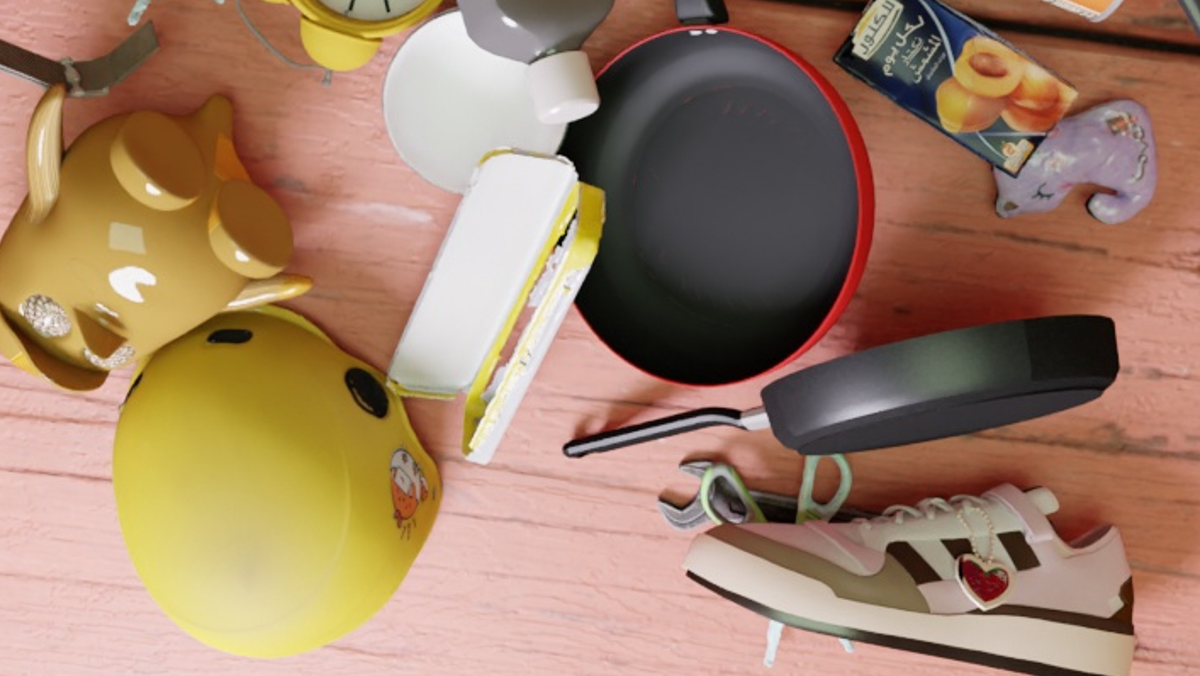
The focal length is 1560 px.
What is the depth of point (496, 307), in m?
0.913
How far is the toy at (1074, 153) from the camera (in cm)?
94.1
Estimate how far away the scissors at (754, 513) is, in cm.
104.8
